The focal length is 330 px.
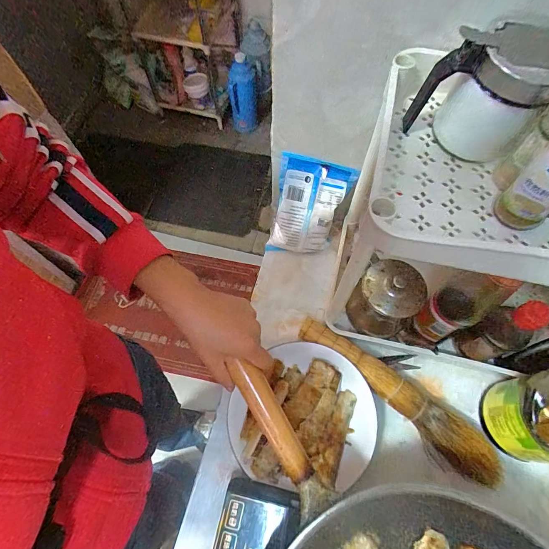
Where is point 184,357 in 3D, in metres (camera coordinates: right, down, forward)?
(-0.330, 0.306, 1.219)

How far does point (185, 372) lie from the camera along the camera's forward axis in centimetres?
120.0

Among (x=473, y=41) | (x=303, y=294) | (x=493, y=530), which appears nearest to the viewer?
(x=473, y=41)

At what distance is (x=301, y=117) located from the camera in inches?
17.86

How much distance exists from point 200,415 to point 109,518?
32.66 inches

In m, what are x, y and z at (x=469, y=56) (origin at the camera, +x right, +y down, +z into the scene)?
(0.154, -0.172, 0.268)

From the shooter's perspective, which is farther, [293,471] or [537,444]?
[537,444]

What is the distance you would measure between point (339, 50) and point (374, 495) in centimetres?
45.9

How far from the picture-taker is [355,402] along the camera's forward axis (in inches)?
17.93

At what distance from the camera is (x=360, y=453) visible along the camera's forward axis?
434 mm

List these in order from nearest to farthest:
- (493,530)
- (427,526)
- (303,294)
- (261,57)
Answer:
(493,530), (427,526), (261,57), (303,294)

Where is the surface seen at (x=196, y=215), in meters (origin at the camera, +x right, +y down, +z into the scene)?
(-0.171, -0.128, 0.733)

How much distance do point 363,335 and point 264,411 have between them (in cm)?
20.5

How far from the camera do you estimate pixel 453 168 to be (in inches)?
12.84

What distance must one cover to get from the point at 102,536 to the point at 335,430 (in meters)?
0.28

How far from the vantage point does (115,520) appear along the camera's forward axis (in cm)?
31.0

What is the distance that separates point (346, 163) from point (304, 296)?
218 mm

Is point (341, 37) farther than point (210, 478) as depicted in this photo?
No

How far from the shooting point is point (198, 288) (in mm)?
342

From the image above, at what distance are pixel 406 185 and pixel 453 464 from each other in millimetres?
363

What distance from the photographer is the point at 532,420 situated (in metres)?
0.37

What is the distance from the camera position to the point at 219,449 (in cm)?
44.9

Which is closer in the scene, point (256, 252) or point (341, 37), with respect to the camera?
point (341, 37)
